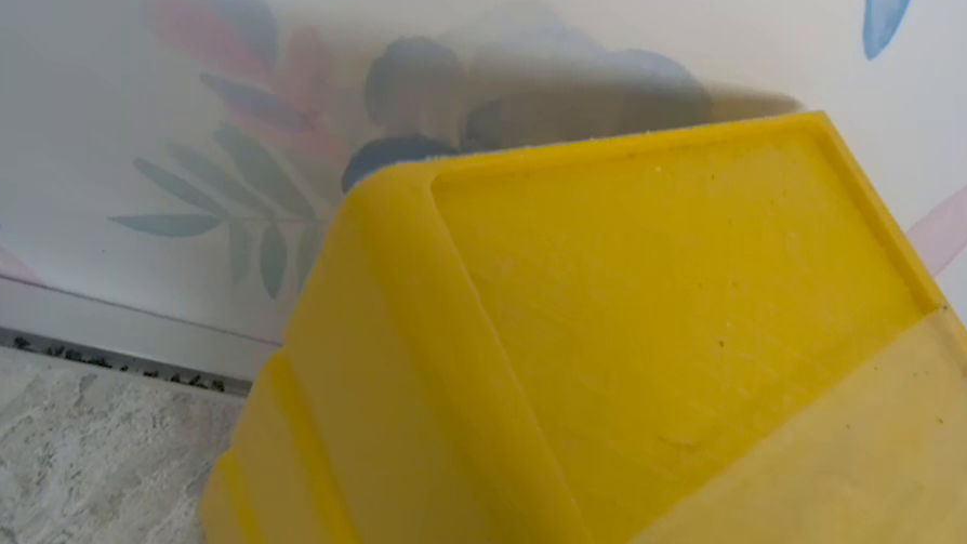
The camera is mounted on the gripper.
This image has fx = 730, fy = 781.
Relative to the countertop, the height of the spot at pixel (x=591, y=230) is 22.0 centimetres.
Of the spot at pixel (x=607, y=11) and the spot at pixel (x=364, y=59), the spot at pixel (x=607, y=11) is higher.
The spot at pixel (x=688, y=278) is 21.9 centimetres above the countertop.
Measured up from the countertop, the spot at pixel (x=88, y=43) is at 12.9 centimetres.
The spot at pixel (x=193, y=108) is 11.7 centimetres above the countertop.
